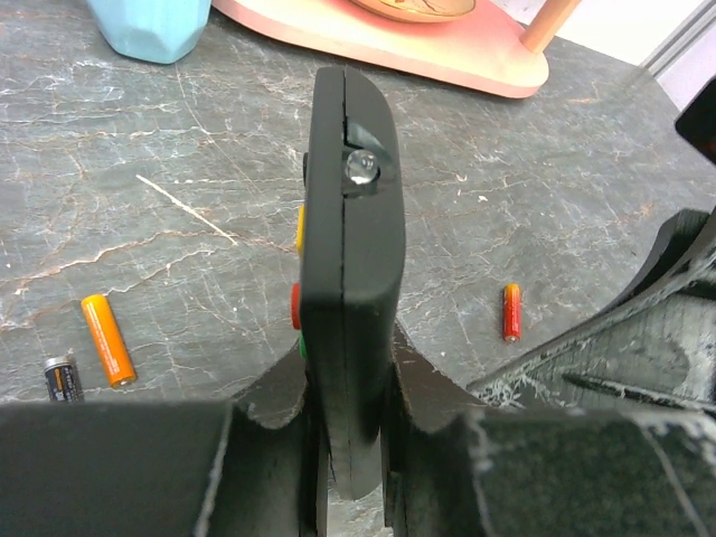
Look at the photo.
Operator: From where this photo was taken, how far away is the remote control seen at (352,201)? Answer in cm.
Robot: 6.8
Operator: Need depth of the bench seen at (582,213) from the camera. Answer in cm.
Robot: 41.6
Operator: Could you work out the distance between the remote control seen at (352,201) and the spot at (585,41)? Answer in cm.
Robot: 80.0
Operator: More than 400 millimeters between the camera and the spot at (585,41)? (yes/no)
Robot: yes
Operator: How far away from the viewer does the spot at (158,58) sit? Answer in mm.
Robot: 292
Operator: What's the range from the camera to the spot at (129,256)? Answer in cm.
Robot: 22.2
